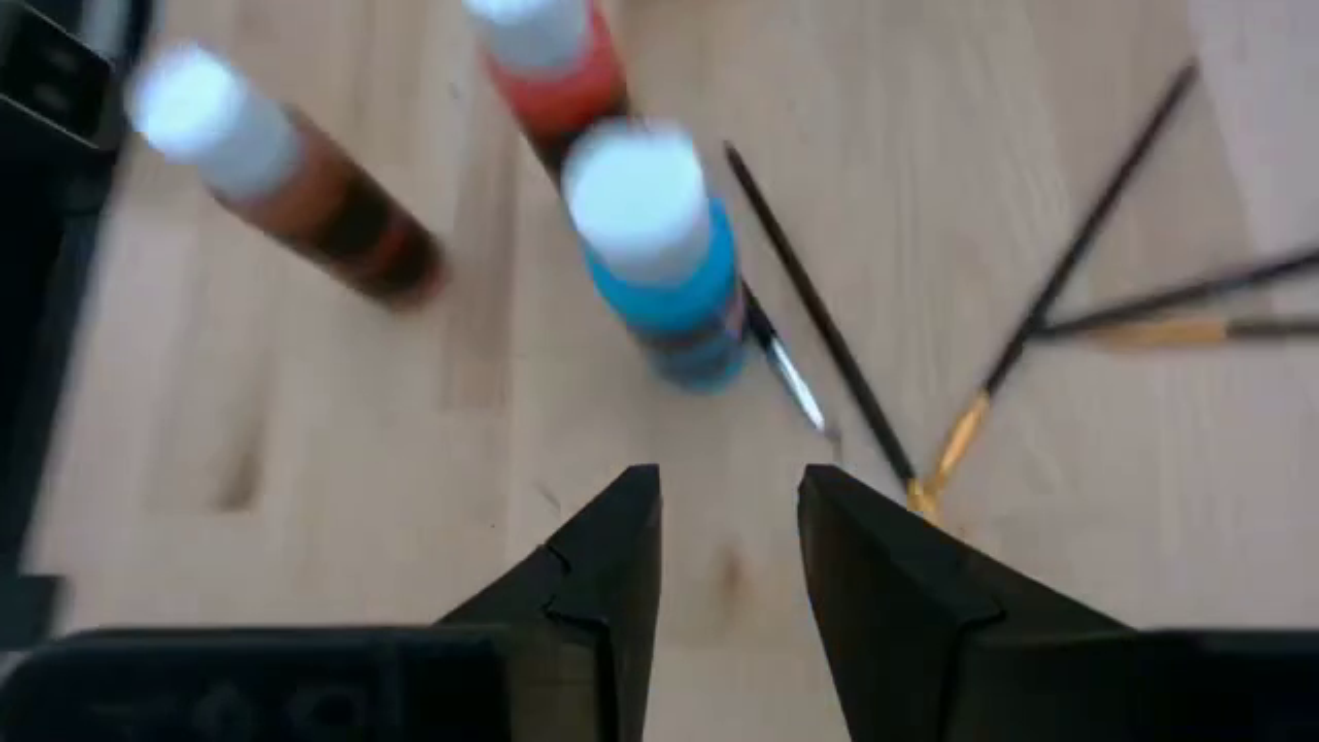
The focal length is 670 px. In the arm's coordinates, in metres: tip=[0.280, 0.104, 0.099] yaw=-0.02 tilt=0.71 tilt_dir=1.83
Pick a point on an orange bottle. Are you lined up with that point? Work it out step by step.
Orange bottle: at (285, 178)
Going straight down, the gripper lands at: (775, 531)
Error right in the picture ≈ -0.116 m
Error up in the picture ≈ 0.085 m
Picture right, in the arm's axes = (cos(yaw), sin(yaw)) = (cos(-0.02), sin(-0.02)) = (1.000, -0.020)
Picture up, in the arm's axes = (-sin(yaw), cos(yaw)) = (0.020, 1.000)
Move = error right · picture right + error up · picture up = -0.116 · (1.000, -0.020) + 0.085 · (0.020, 1.000) = (-0.114, 0.087) m
Target = tip + move = (0.280, 0.104) + (-0.114, 0.087) = (0.166, 0.191) m
Distance to move = √((-0.114)² + 0.087²) = 0.143 m
Lined up (within 0.02 m)? 0.143 ≥ 0.02, so no
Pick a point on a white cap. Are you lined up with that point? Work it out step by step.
White cap: at (217, 126)
Going straight down, the gripper lands at: (775, 531)
Error right in the picture ≈ -0.117 m
Error up in the picture ≈ 0.086 m
Picture right, in the arm's axes = (cos(yaw), sin(yaw)) = (cos(-0.02), sin(-0.02)) = (1.000, -0.020)
Picture up, in the arm's axes = (-sin(yaw), cos(yaw)) = (0.020, 1.000)
Move = error right · picture right + error up · picture up = -0.117 · (1.000, -0.020) + 0.086 · (0.020, 1.000) = (-0.115, 0.088) m
Target = tip + move = (0.280, 0.104) + (-0.115, 0.088) = (0.165, 0.192) m
Distance to move = √((-0.115)² + 0.088²) = 0.145 m
Lined up (within 0.02 m)? 0.145 ≥ 0.02, so no
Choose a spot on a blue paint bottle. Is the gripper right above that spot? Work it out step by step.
Blue paint bottle: at (648, 215)
Going straight down, the gripper lands at: (775, 531)
Error right in the picture ≈ -0.014 m
Error up in the picture ≈ 0.052 m
Picture right, in the arm's axes = (cos(yaw), sin(yaw)) = (cos(-0.02), sin(-0.02)) = (1.000, -0.020)
Picture up, in the arm's axes = (-sin(yaw), cos(yaw)) = (0.020, 1.000)
Move = error right · picture right + error up · picture up = -0.014 · (1.000, -0.020) + 0.052 · (0.020, 1.000) = (-0.013, 0.052) m
Target = tip + move = (0.280, 0.104) + (-0.013, 0.052) = (0.267, 0.156) m
Distance to move = √((-0.013)² + 0.052²) = 0.054 m
Lined up (within 0.02 m)? 0.054 ≥ 0.02, so no
